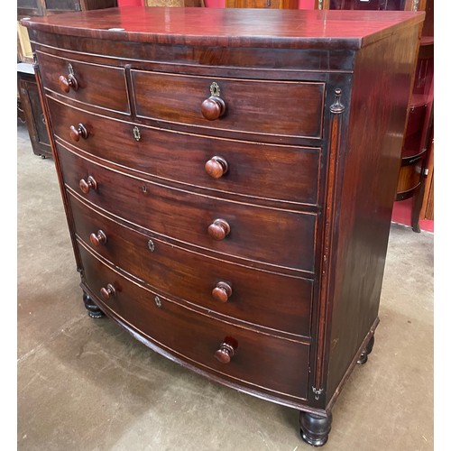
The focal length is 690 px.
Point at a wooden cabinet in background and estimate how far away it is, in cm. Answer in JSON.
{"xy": [32, 110], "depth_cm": 492.7}
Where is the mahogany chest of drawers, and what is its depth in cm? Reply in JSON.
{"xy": [232, 181], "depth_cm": 197.5}
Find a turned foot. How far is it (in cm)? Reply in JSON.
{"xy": [315, 427], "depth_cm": 227.6}
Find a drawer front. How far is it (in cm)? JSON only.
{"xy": [194, 158], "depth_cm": 201.7}
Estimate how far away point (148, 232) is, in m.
2.293
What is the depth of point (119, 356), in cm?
274.5
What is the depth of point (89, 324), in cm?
295.1
